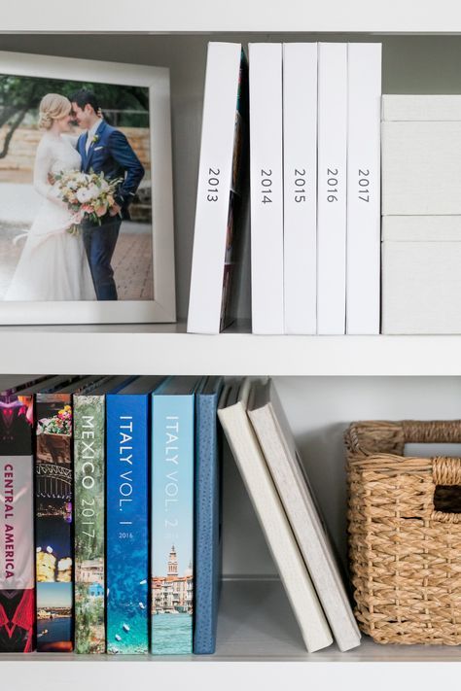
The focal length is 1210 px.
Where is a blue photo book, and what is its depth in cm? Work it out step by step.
Pixel: (127, 515)
Opposite edges: (127, 653), (131, 383)
Span in the image = sqrt((131 - 127)**2 + (653 - 383)**2) = 270 px
Physical span ~ 27.1 cm
Distance = focal length * physical span / span in the image = 1210 * 27.1 / 270 = 121.4 cm
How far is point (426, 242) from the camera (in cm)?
118.1
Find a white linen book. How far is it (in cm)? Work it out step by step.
Pixel: (301, 186)
Opposite edges: (298, 43), (301, 331)
Span in the image = sqrt((301 - 298)**2 + (331 - 43)**2) = 288 px
Physical span ~ 28.2 cm
Distance = focal length * physical span / span in the image = 1210 * 28.2 / 288 = 118.5 cm
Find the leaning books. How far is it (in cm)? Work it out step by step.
Pixel: (220, 190)
Opposite edges: (211, 330), (229, 45)
Span in the image = sqrt((229 - 211)**2 + (330 - 45)**2) = 286 px
Physical span ~ 27.6 cm
Distance = focal length * physical span / span in the image = 1210 * 27.6 / 286 = 116.8 cm
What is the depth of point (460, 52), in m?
1.45
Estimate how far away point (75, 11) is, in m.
1.16
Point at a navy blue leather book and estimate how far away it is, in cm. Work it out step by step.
Pixel: (207, 515)
Opposite edges: (205, 653), (207, 377)
Span in the image = sqrt((207 - 205)**2 + (653 - 377)**2) = 276 px
Physical span ~ 27.7 cm
Distance = focal length * physical span / span in the image = 1210 * 27.7 / 276 = 121.4 cm
